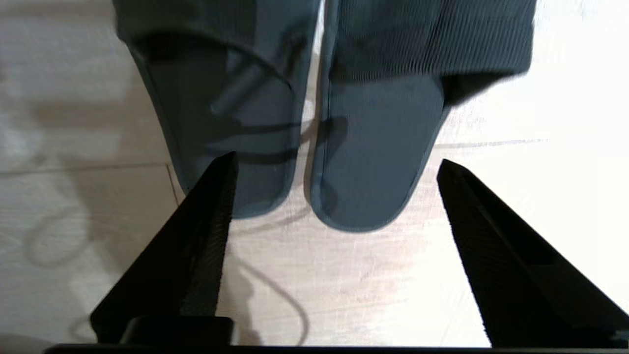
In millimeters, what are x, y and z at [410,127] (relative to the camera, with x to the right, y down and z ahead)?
(57, -31, 192)

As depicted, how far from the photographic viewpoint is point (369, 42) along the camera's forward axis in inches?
5.96

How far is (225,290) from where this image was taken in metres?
0.274

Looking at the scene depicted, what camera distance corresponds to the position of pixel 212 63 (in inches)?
6.21

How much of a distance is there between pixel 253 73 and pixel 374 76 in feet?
0.202

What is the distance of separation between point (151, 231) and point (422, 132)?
0.196 meters

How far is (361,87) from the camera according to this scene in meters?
0.173

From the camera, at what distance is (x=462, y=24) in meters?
0.123

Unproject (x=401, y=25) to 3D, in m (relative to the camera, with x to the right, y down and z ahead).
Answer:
(0.038, -0.067, 0.138)

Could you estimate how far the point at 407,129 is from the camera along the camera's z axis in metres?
0.193

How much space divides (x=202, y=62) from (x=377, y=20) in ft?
0.285

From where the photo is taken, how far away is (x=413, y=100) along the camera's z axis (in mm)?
182

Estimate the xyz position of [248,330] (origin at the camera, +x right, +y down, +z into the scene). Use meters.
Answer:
(-0.067, 0.153, 0.315)

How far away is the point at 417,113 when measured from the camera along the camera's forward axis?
0.188 m

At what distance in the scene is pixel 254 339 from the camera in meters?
0.326

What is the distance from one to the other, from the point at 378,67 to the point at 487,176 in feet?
0.510

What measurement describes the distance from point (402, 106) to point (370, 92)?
0.072 feet
